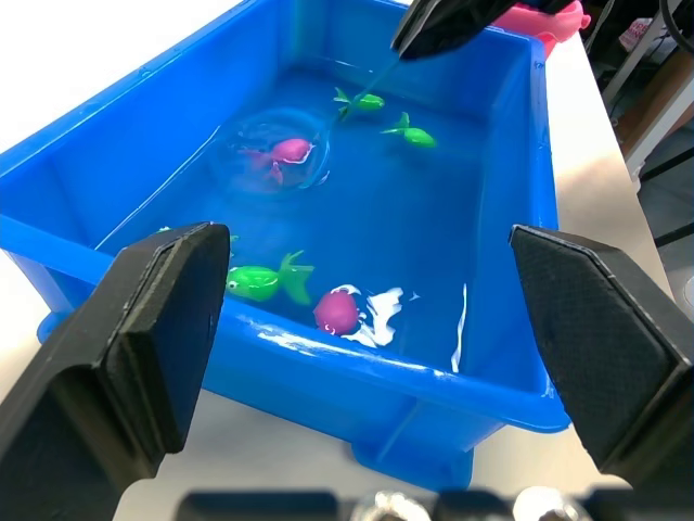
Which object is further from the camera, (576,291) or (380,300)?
(380,300)

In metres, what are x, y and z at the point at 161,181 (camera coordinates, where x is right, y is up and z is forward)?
(-0.098, 0.041, 0.225)

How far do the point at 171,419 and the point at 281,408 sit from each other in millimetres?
107

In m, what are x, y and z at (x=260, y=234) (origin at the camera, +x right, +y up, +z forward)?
(-0.044, 0.012, 0.221)

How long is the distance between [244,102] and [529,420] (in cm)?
25.6

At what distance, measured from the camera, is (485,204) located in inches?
10.39

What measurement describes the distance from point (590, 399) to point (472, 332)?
0.130 m

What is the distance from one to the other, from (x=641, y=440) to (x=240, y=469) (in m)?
0.139

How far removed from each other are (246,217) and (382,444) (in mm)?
132

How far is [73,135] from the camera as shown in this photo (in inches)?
6.24

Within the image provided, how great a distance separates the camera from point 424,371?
0.383 feet

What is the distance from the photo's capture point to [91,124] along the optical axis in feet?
0.545

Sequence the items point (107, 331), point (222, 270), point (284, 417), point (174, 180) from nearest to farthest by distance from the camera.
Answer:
point (107, 331) → point (222, 270) → point (284, 417) → point (174, 180)

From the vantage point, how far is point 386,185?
268 mm

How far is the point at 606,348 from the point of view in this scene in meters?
0.067

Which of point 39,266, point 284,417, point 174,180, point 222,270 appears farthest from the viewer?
point 174,180

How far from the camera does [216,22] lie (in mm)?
238

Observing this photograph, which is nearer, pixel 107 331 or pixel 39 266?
pixel 107 331

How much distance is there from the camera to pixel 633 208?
33.2 cm

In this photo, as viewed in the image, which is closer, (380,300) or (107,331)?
(107,331)

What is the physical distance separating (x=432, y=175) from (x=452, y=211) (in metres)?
0.034

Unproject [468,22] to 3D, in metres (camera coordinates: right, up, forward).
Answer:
(0.062, 0.120, 0.215)

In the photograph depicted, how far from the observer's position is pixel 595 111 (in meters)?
0.440
